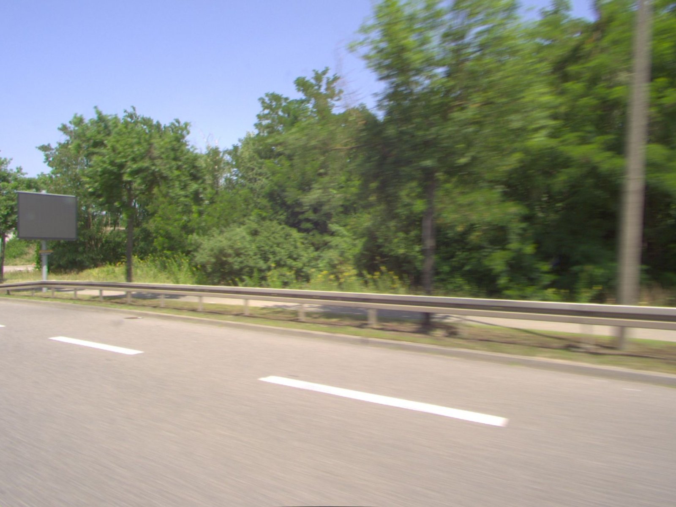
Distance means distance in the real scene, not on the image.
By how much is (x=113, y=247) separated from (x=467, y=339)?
143 ft

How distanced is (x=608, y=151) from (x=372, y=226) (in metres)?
7.99

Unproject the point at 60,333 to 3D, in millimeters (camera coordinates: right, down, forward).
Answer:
(-6276, 1730, 9159)

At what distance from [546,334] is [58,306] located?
1608 centimetres

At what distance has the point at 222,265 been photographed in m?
20.5

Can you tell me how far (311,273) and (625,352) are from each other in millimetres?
13214

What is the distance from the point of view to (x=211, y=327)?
1020 centimetres

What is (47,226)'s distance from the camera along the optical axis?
64.9 feet

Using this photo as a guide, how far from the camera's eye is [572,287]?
12316 mm

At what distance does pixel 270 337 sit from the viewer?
8874 mm

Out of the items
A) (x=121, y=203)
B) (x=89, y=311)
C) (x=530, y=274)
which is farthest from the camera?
(x=121, y=203)

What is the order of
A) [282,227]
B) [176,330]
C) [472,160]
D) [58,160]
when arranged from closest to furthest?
[472,160] → [176,330] → [282,227] → [58,160]

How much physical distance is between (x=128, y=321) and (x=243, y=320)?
3475mm

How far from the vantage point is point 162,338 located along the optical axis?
857cm

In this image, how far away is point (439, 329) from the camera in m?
8.47

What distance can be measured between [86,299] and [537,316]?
53.2ft

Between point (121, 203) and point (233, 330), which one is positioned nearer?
point (233, 330)

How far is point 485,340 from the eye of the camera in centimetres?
756

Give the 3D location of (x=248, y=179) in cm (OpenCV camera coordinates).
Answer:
(-544, -430, 2513)

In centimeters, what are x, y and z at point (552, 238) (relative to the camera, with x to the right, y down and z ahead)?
(653, -43, 1289)

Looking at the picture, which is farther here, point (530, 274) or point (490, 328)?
point (530, 274)

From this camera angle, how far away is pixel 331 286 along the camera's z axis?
15759mm
